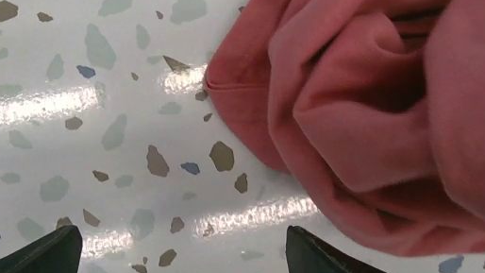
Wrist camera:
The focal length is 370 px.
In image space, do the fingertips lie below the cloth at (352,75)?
Yes.
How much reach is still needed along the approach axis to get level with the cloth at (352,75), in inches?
1.6 inches.
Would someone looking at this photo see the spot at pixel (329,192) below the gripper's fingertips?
No.
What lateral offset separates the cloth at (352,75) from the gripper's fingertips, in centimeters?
6.6 centimeters right.
